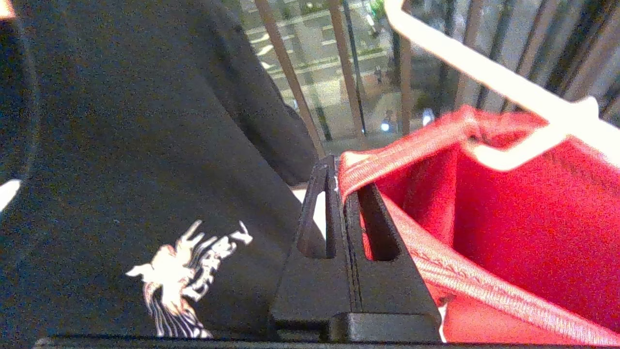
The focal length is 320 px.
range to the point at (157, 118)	25.7cm.
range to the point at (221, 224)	33.0cm.
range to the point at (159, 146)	26.1cm.
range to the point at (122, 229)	23.9cm.
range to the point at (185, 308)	29.1cm.
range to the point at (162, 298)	26.6cm.
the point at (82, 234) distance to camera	21.5cm.
